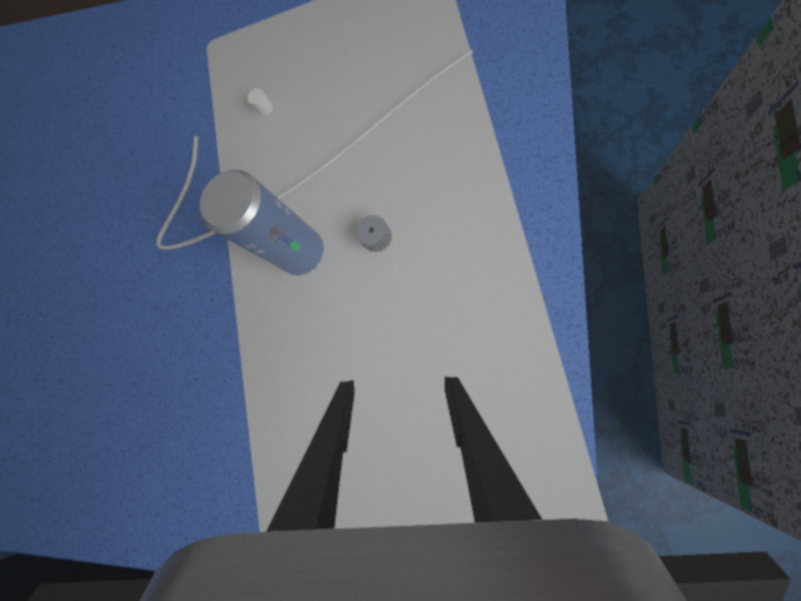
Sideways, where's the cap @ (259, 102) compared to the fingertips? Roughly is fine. 15 cm left
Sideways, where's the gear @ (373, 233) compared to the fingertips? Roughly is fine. 2 cm left
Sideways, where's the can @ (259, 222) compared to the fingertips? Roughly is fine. 10 cm left
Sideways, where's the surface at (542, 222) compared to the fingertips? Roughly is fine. 14 cm right
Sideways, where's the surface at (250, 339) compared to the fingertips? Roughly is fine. 15 cm left
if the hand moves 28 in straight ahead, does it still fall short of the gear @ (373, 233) No
